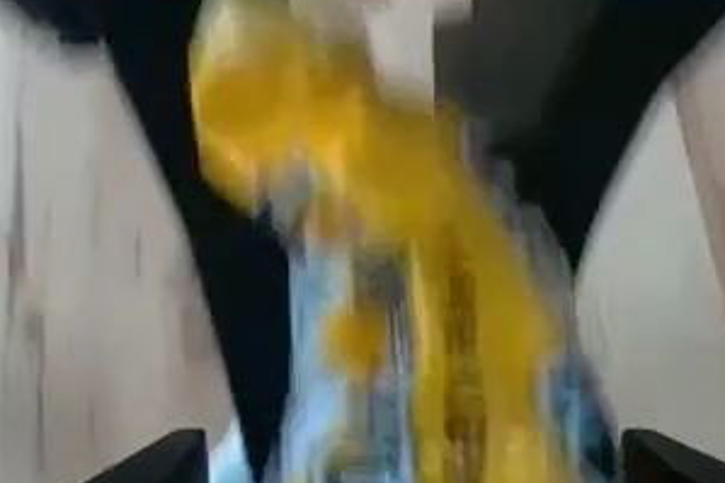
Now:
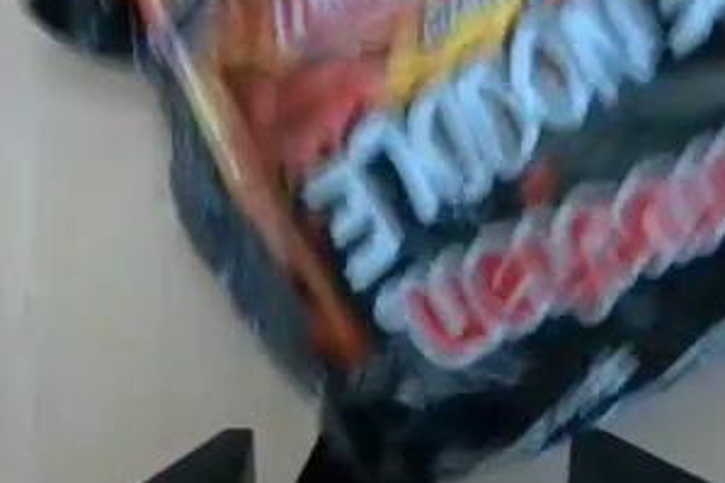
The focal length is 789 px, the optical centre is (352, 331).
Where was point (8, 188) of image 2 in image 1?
out of view
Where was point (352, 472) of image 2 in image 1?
out of view
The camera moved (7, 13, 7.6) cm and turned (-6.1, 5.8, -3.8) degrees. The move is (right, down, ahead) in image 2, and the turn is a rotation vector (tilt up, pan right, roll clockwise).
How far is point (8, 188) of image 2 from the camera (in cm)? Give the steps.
Match in image 1: out of view, so can't triangulate
Estimated depth ≈ 13.4 cm
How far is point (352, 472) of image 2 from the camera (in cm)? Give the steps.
Match in image 1: out of view, so can't triangulate
Estimated depth ≈ 10.5 cm
